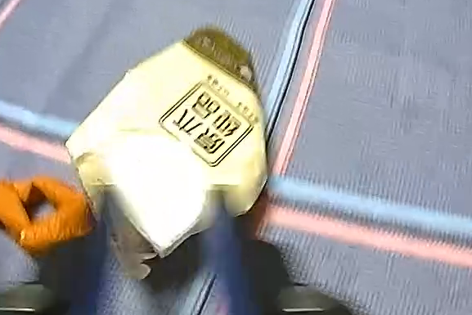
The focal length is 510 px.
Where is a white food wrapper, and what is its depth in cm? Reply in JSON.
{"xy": [178, 132], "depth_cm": 15.0}
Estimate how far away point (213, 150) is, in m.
0.15
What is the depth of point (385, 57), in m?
0.20
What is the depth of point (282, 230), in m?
0.16
